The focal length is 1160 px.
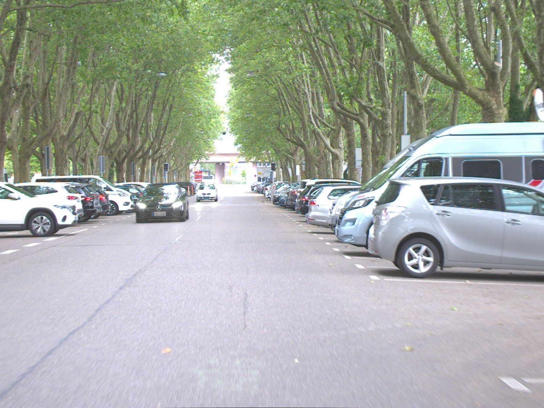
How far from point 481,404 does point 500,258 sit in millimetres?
10184

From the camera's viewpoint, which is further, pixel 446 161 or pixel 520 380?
pixel 446 161

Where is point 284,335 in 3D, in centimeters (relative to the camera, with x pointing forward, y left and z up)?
(1176, -13, -131)

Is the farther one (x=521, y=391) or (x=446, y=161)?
(x=446, y=161)

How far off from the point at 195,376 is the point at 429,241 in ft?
31.3

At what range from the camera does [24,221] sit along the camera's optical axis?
3249 cm

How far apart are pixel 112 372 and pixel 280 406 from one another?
2.04 m

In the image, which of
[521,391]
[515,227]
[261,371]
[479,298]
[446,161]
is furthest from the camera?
[446,161]

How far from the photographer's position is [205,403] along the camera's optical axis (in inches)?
318

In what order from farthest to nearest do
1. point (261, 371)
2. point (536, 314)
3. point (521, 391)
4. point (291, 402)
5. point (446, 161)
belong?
point (446, 161)
point (536, 314)
point (261, 371)
point (521, 391)
point (291, 402)

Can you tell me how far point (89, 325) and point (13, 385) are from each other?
11.5ft

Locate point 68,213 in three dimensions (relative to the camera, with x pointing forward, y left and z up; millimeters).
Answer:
(32579, 5719, -268)

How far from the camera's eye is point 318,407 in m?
8.06

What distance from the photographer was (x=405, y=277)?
18420 mm

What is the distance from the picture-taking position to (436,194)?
60.4ft

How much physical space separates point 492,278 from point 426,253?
55.0 inches

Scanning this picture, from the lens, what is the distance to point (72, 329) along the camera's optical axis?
39.6ft

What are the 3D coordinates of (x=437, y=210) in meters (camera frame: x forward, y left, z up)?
(18.21, -2.57, -0.10)

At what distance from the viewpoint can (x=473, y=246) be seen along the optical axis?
18173 millimetres

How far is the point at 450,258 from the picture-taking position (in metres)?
18.3

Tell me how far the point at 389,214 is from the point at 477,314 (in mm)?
5023

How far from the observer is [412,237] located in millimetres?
18154

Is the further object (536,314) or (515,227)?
(515,227)
